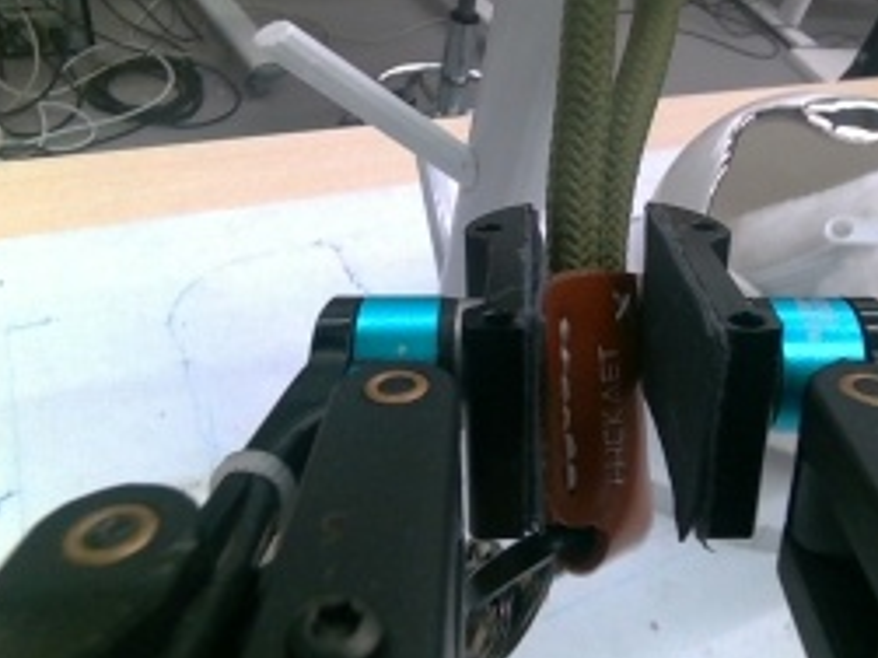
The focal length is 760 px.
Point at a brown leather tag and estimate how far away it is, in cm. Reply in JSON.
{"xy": [592, 400], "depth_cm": 9.8}
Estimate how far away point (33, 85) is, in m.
1.257
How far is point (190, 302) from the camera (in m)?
0.286
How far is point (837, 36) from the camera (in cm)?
230.9
